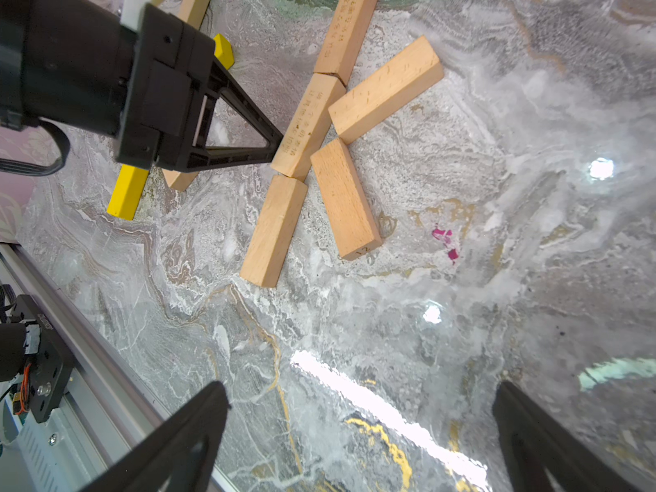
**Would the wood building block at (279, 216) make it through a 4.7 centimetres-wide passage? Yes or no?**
yes

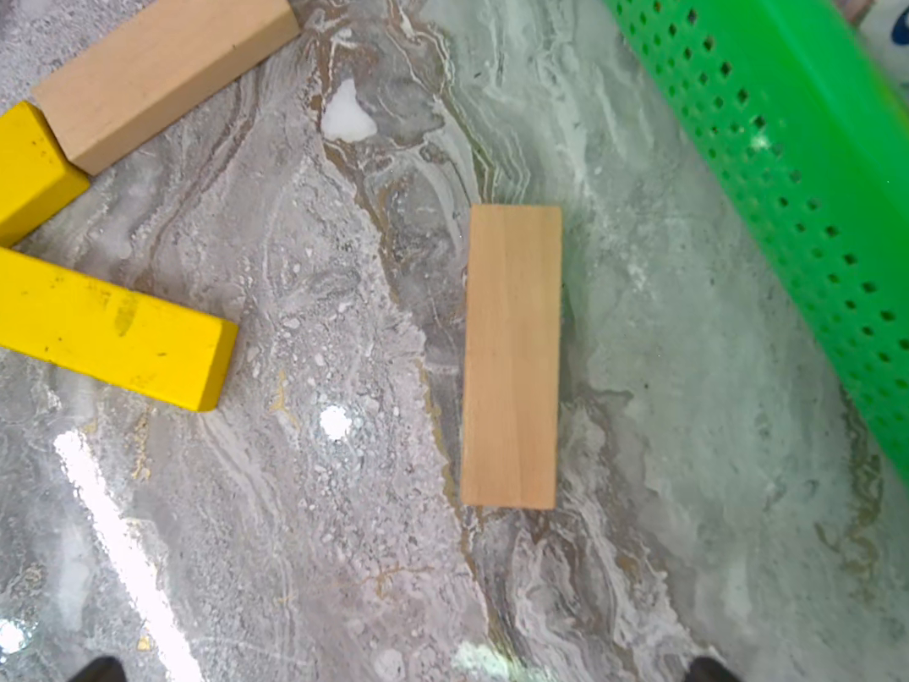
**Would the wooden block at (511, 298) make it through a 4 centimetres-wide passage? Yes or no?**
yes

